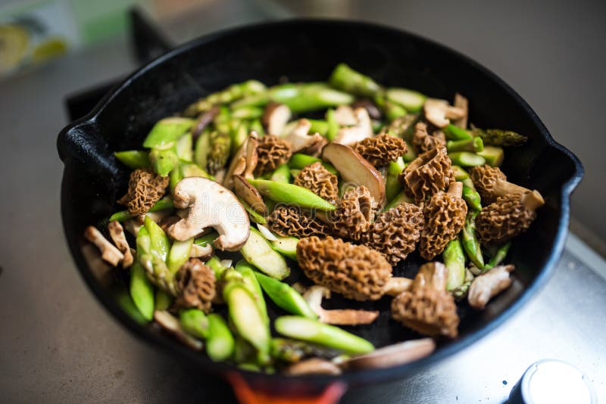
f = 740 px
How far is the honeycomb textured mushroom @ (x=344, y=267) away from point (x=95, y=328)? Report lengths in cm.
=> 16.2
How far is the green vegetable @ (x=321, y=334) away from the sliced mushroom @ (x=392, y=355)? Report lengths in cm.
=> 3.6
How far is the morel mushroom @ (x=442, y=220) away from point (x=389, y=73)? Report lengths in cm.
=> 15.2
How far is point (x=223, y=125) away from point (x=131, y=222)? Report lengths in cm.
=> 9.3
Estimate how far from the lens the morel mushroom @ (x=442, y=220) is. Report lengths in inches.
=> 16.1
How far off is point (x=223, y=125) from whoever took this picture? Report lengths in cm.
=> 48.0
